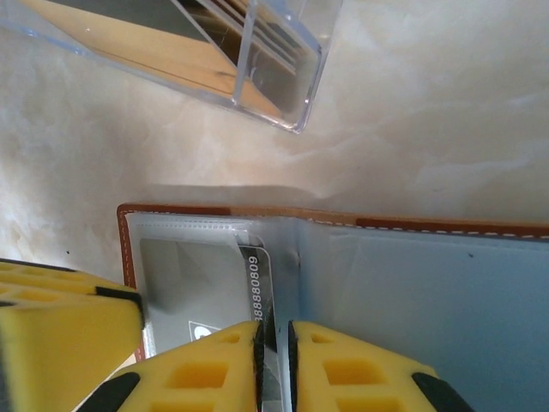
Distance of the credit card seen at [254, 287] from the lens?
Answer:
Looks like 9.5 centimetres.
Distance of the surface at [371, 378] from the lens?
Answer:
Looks like 6.9 centimetres.
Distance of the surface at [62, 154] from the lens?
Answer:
Looks like 16.3 centimetres.
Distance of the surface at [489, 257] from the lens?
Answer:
Looks like 6.6 centimetres.
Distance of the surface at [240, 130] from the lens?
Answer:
Looks like 10.4 centimetres.
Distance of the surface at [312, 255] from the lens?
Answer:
Looks like 8.6 centimetres.
